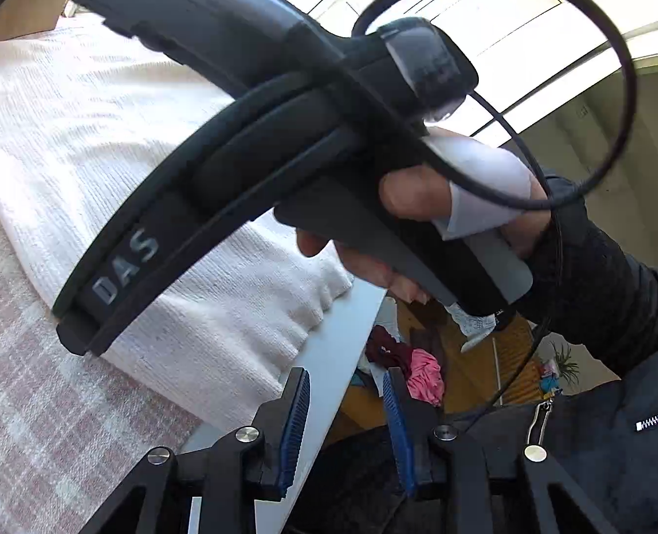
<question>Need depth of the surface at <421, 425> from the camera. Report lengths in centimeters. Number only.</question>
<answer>7.8</answer>
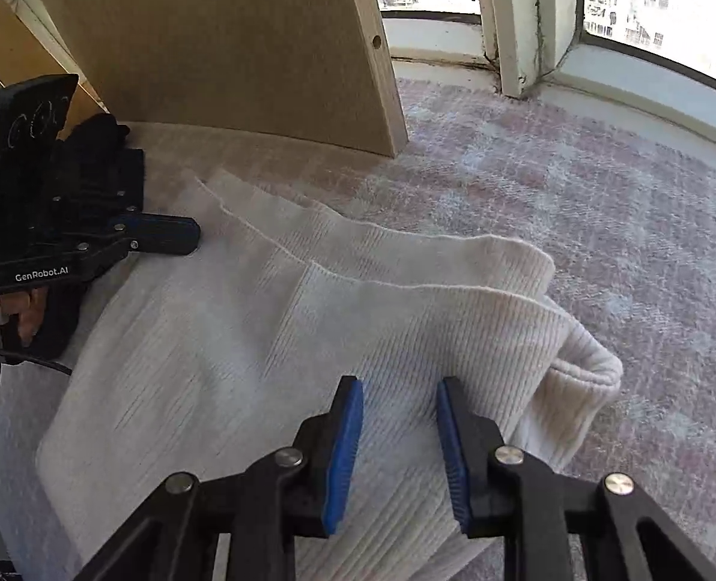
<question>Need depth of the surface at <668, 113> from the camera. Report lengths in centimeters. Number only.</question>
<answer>16.1</answer>
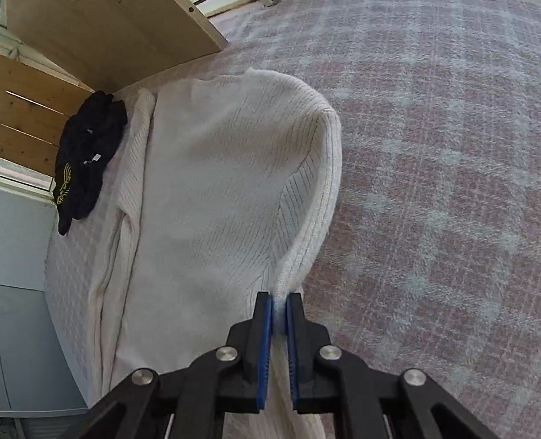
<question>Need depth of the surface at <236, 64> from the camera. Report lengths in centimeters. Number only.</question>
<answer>28.7</answer>
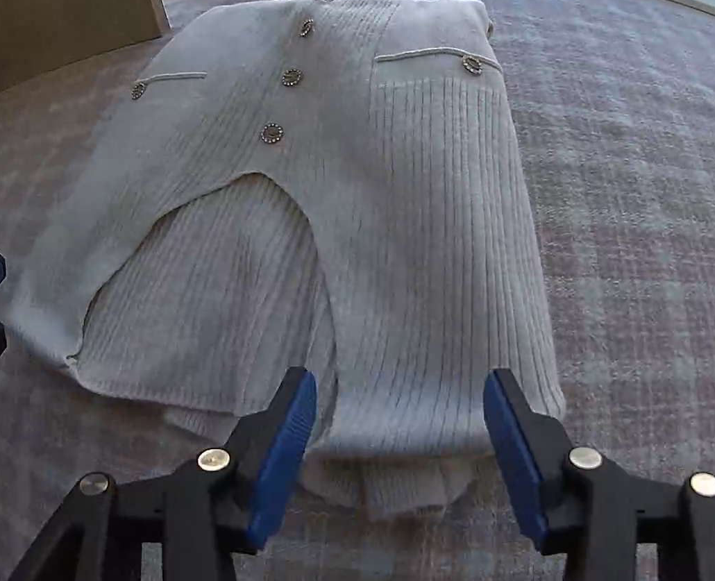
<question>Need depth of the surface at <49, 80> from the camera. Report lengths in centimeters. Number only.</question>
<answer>36.1</answer>
